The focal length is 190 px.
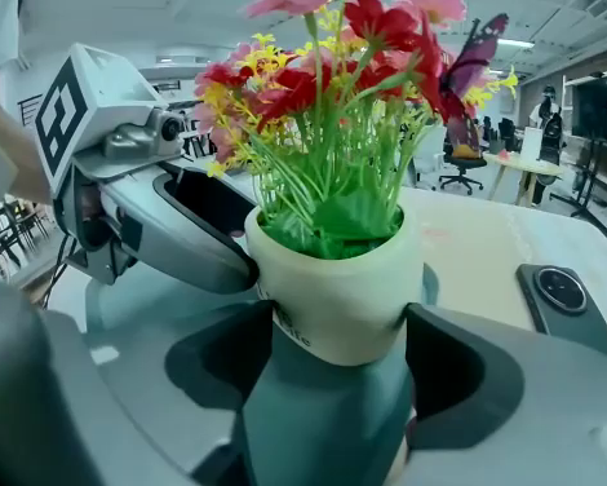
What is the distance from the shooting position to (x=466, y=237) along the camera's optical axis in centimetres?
19.2

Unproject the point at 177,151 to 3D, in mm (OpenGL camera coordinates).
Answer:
(-121, 79, -160)

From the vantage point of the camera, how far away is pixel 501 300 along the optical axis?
0.115 meters

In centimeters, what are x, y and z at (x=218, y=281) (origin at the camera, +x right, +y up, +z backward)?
(-4.7, -2.2, -10.9)

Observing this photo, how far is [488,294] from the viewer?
0.125 metres

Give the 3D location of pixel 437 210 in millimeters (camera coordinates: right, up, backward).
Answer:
(208, 47, -258)

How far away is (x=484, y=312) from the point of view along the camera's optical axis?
11.4cm

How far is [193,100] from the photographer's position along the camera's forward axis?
196.3 cm

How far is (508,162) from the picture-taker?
0.723 meters

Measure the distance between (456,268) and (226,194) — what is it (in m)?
0.229

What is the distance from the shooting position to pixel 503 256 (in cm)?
15.0

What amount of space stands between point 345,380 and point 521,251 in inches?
9.38

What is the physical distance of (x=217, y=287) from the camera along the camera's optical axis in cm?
11.0

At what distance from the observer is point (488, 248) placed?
16.6 cm
